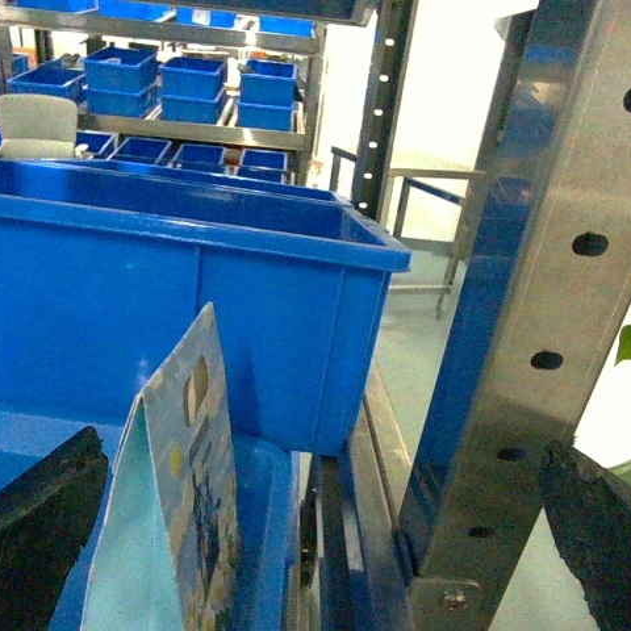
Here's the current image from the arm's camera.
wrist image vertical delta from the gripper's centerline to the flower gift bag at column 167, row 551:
0.088 m down.
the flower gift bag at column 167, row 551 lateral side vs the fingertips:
Left.
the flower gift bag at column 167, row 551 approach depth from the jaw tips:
0.040 m.
